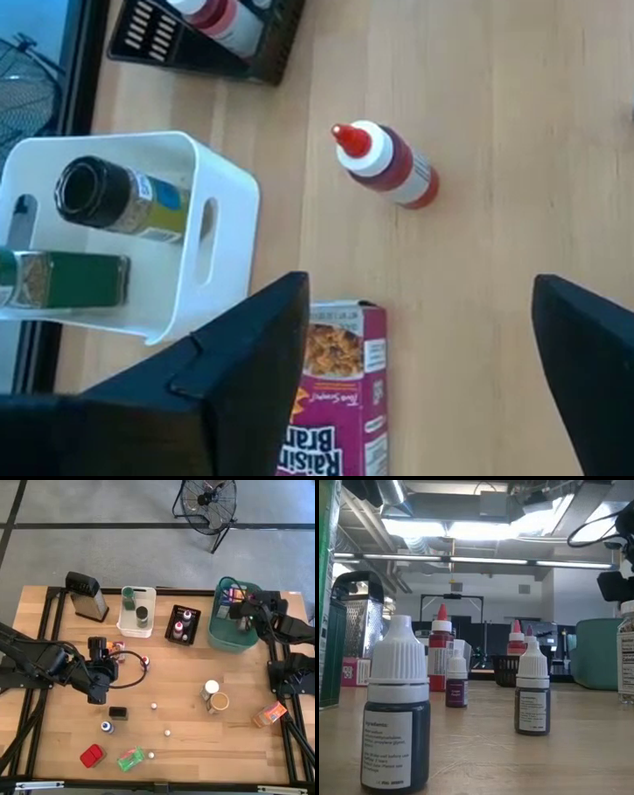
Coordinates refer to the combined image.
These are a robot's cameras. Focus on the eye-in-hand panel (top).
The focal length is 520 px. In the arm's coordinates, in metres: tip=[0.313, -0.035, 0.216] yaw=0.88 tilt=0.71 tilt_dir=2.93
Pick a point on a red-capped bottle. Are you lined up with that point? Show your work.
Red-capped bottle: at (391, 167)
Going straight down, the gripper lands at: (525, 328)
Error right in the picture ≈ -0.056 m
Error up in the picture ≈ 0.082 m
Picture right, in the arm's axes = (cos(yaw), sin(yaw)) = (cos(0.88), sin(0.88)) = (0.637, 0.771)
Picture up, in the arm's axes = (-sin(yaw), cos(yaw)) = (-0.771, 0.637)
Move = error right * picture right + error up * picture up = -0.056 * (0.637, 0.771) + 0.082 * (-0.771, 0.637) = (-0.099, 0.009) m
New position = tip + move = (0.313, -0.035) + (-0.099, 0.009) = (0.214, -0.026) m
Distance to move = sqrt((-0.099)^2 + 0.009^2) = 0.099 m
Lined up (within 0.02 m)? 0.099 >= 0.02, so no
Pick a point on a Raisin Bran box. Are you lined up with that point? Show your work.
Raisin Bran box: at (333, 391)
Going straight down, the gripper lands at: (525, 328)
Error right in the picture ≈ -0.110 m
Error up in the picture ≈ -0.036 m
Picture right, in the arm's axes = (cos(yaw), sin(yaw)) = (cos(0.88), sin(0.88)) = (0.637, 0.771)
Picture up, in the arm's axes = (-sin(yaw), cos(yaw)) = (-0.771, 0.637)
Move = error right * picture right + error up * picture up = -0.110 * (0.637, 0.771) + (-0.036) * (-0.771, 0.637) = (-0.042, -0.108) m
New position = tip + move = (0.313, -0.035) + (-0.042, -0.108) = (0.271, -0.143) m
Distance to move = sqrt((-0.042)^2 + (-0.108)^2) = 0.116 m
Lined up (within 0.02 m)? 0.116 >= 0.02, so no
